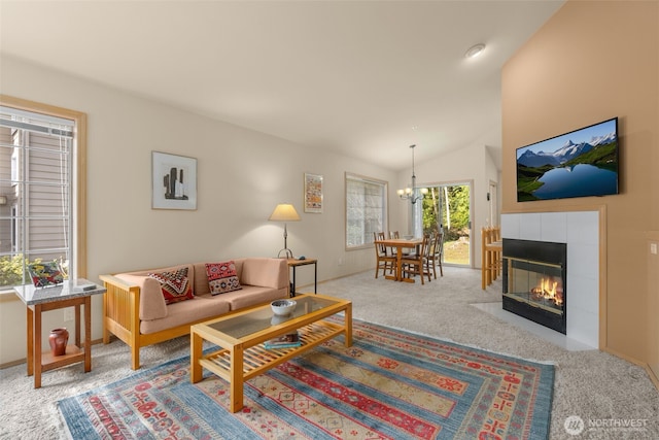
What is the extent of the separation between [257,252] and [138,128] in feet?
6.83

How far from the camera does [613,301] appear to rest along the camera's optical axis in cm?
258

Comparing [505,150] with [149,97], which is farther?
[505,150]

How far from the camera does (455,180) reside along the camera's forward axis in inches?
280

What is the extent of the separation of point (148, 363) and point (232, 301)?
0.80 m

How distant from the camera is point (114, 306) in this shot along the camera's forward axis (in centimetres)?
261

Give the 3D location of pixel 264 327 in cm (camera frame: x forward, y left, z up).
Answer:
(215, 47, -76)

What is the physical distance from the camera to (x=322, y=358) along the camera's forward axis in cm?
244

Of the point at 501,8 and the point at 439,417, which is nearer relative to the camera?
the point at 439,417

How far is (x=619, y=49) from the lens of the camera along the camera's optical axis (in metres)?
2.49

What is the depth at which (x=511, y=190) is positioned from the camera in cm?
370

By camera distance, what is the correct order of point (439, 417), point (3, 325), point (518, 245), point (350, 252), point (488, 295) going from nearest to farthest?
point (439, 417) → point (3, 325) → point (518, 245) → point (488, 295) → point (350, 252)

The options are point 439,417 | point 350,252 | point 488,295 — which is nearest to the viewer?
point 439,417

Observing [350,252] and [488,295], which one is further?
[350,252]

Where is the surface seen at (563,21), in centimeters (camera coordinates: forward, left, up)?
(298, -231, 196)

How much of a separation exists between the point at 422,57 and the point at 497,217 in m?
5.68

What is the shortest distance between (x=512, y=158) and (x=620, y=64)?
1321mm

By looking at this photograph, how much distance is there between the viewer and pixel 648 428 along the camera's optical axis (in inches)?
64.5

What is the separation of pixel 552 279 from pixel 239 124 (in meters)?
4.07

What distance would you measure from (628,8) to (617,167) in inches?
49.4

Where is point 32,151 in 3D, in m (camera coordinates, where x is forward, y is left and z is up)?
(2.63, 2.59, 0.59)

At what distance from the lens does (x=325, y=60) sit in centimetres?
308

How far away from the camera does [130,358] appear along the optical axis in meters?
2.50
